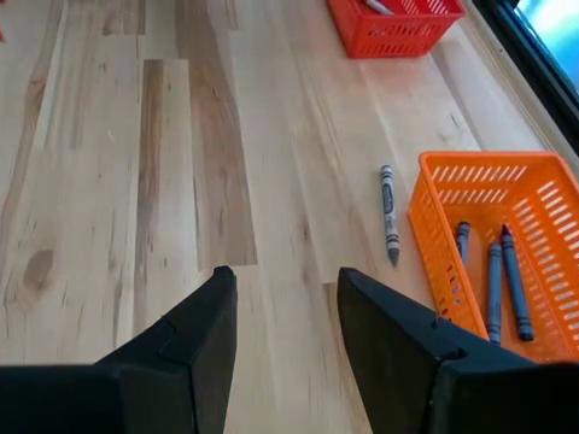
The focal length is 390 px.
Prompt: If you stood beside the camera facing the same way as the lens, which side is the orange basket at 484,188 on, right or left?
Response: right

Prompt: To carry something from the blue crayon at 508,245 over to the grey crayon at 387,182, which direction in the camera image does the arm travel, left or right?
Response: left

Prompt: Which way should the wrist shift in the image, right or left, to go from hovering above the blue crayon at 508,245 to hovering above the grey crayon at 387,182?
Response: left

